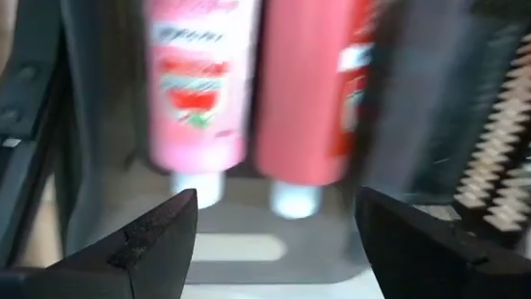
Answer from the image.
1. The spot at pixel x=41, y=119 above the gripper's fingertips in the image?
Yes.
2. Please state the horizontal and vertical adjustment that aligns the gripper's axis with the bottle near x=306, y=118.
You'd move 0.015 meters right and 0.020 meters up.
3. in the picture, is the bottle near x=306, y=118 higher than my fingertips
Yes.
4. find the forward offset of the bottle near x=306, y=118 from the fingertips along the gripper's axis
0.035 meters more.
